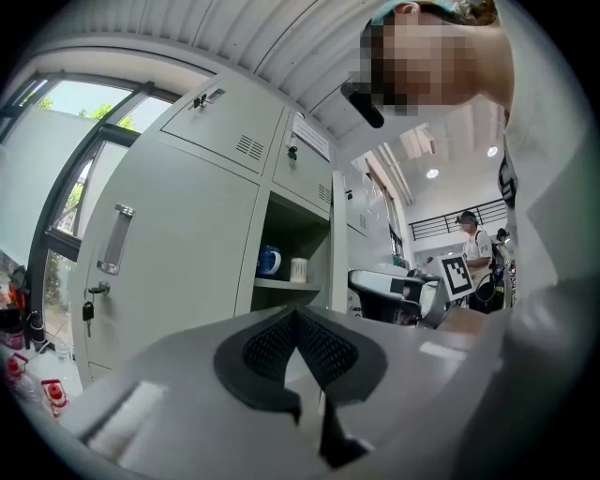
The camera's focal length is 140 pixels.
As seen in the photo, which lies farther from the camera: the white cup at <297, 271> or the blue mug at <269, 262>?
(A) the white cup
(B) the blue mug
(A) the white cup
Estimate the distance between the camera and the surface at <216, 277>.
(A) 8.8 in
(B) 15.5 in
(A) 8.8 in
What's the depth of the surface at <256, 143> in this frame?
(A) 28.3 in
(B) 13.3 in
(B) 13.3 in
In the actual world, the blue mug at <269, 262> is how far from the surface at <273, 230>?
(A) 18.6 in
(B) 9.2 in
(B) 9.2 in
Judging from the image, how far is the white cup at <297, 271> from the surface at <195, 324>?
(A) 12.0 in
(B) 5.9 in
(C) 24.2 in
(A) 12.0 in
